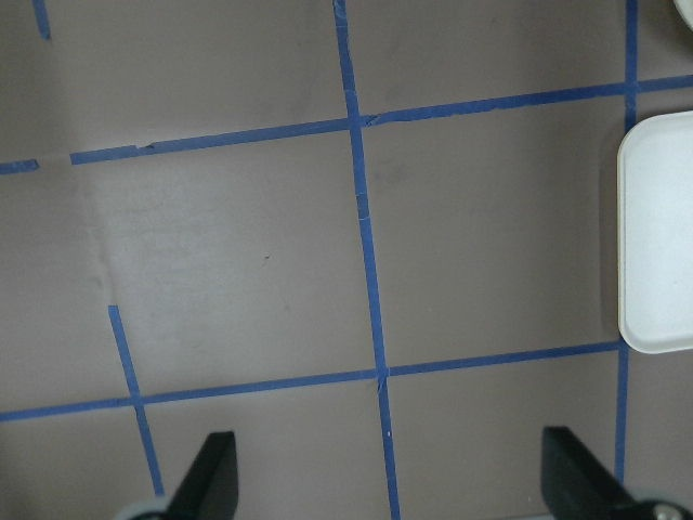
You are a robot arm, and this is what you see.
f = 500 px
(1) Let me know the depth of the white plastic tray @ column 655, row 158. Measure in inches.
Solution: ~17.7 inches.
